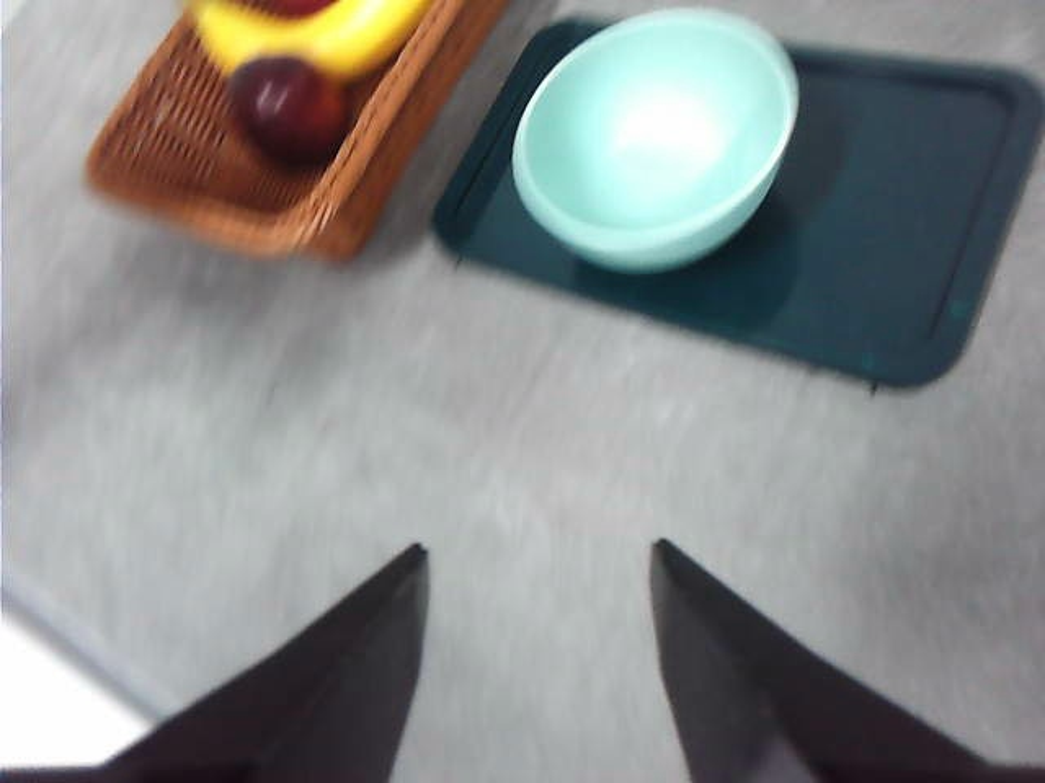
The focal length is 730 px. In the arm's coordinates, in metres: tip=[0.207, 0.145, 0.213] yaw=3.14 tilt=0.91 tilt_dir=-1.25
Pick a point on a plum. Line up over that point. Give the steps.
Plum: at (296, 113)
Where the gripper would land: (718, 682)
Error right in the image ~ -0.189 m
Error up in the image ~ 0.292 m
Image right, in the arm's axes = (cos(yaw), sin(yaw)) = (cos(3.14), sin(3.14)) = (-1.000, 0.002)
Image up, in the arm's axes = (-sin(yaw), cos(yaw)) = (-0.002, -1.000)
Move = error right * image right + error up * image up = -0.189 * (-1.000, 0.002) + 0.292 * (-0.002, -1.000) = (0.188, -0.292) m
Goal = tip + move = (0.207, 0.145) + (0.188, -0.292) = (0.395, -0.147) m
Length of the move = sqrt(0.188**2 + (-0.292)**2) = 0.347 m
Lined up to begin with (within 0.02 m)? 0.347 >= 0.02, so no
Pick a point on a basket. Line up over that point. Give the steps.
Basket: at (168, 155)
Where the gripper would land: (718, 682)
Error right in the image ~ -0.295 m
Error up in the image ~ 0.308 m
Image right, in the arm's axes = (cos(yaw), sin(yaw)) = (cos(3.14), sin(3.14)) = (-1.000, 0.002)
Image up, in the arm's axes = (-sin(yaw), cos(yaw)) = (-0.002, -1.000)
Move = error right * image right + error up * image up = -0.295 * (-1.000, 0.002) + 0.308 * (-0.002, -1.000) = (0.294, -0.309) m
Goal = tip + move = (0.207, 0.145) + (0.294, -0.309) = (0.501, -0.164) m
Length of the move = sqrt(0.294**2 + (-0.309)**2) = 0.427 m
Lined up to begin with (within 0.02 m)? 0.427 >= 0.02, so no
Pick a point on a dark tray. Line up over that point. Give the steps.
Dark tray: at (858, 276)
Where the gripper would land: (718, 682)
Error right in the image ~ 0.078 m
Error up in the image ~ 0.163 m
Image right, in the arm's axes = (cos(yaw), sin(yaw)) = (cos(3.14), sin(3.14)) = (-1.000, 0.002)
Image up, in the arm's axes = (-sin(yaw), cos(yaw)) = (-0.002, -1.000)
Move = error right * image right + error up * image up = 0.078 * (-1.000, 0.002) + 0.163 * (-0.002, -1.000) = (-0.078, -0.163) m
Goal = tip + move = (0.207, 0.145) + (-0.078, -0.163) = (0.129, -0.018) m
Length of the move = sqrt((-0.078)**2 + (-0.163)**2) = 0.181 m
Lined up to begin with (within 0.02 m)? 0.181 >= 0.02, so no
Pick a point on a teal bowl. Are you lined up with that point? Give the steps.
Teal bowl: at (655, 134)
Where the gripper would land: (718, 682)
Error right in the image ~ -0.001 m
Error up in the image ~ 0.257 m
Image right, in the arm's axes = (cos(yaw), sin(yaw)) = (cos(3.14), sin(3.14)) = (-1.000, 0.002)
Image up, in the arm's axes = (-sin(yaw), cos(yaw)) = (-0.002, -1.000)
Move = error right * image right + error up * image up = -0.001 * (-1.000, 0.002) + 0.257 * (-0.002, -1.000) = (0.000, -0.257) m
Goal = tip + move = (0.207, 0.145) + (0.000, -0.257) = (0.207, -0.112) m
Length of the move = sqrt(0.000**2 + (-0.257)**2) = 0.257 m
Lined up (within 0.02 m)? 0.257 >= 0.02, so no
